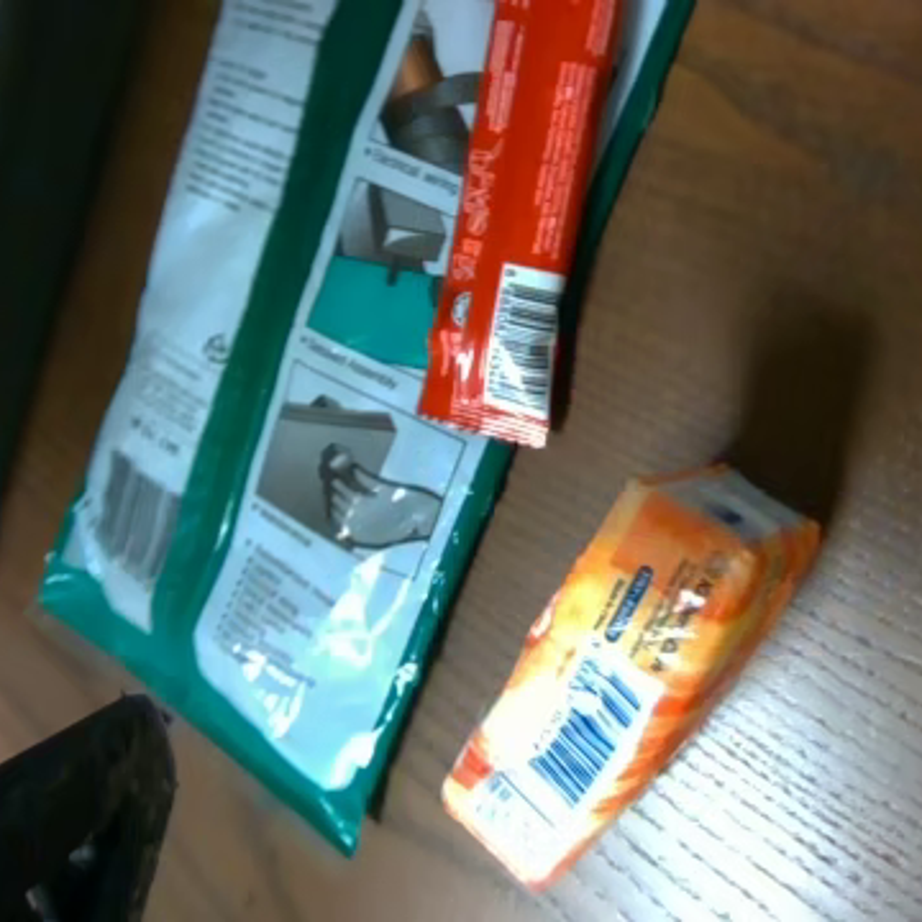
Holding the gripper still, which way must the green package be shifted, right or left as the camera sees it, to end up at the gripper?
right

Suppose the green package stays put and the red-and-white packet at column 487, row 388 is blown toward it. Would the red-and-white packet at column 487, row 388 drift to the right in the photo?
no

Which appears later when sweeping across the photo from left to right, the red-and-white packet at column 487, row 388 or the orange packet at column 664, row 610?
the orange packet

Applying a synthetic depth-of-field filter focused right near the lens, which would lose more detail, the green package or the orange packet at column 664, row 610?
the green package

